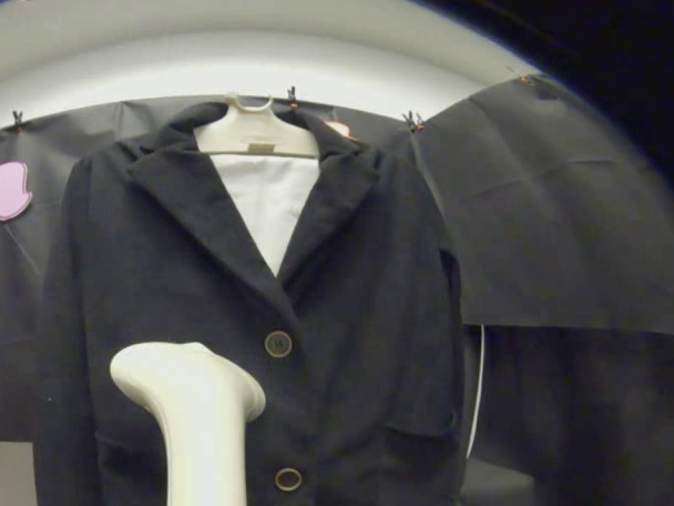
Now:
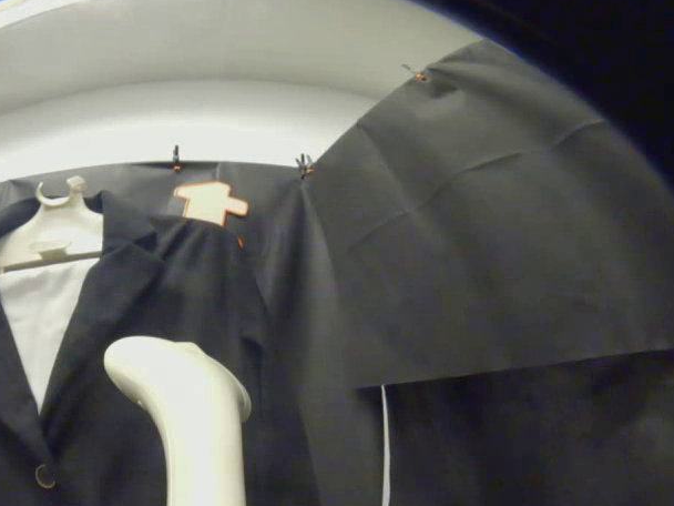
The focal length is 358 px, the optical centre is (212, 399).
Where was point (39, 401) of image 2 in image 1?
[274, 267]
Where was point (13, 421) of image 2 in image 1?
[254, 280]
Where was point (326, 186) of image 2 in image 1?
[439, 143]
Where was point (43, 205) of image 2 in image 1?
[236, 109]
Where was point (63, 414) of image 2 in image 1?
[303, 283]
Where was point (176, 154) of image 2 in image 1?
[292, 94]
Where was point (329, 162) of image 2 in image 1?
[443, 124]
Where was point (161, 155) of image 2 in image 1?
[277, 93]
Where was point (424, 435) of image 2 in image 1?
[517, 380]
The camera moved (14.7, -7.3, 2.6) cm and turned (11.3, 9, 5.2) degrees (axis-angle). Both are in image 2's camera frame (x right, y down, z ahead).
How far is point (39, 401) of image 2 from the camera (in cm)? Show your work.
In image 1: (274, 267)
Lens distortion: too large to triangulate
Estimated depth ≈ 28.4 cm
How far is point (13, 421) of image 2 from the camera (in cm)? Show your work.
In image 1: (254, 280)
Lens distortion: too large to triangulate
Estimated depth ≈ 26.2 cm
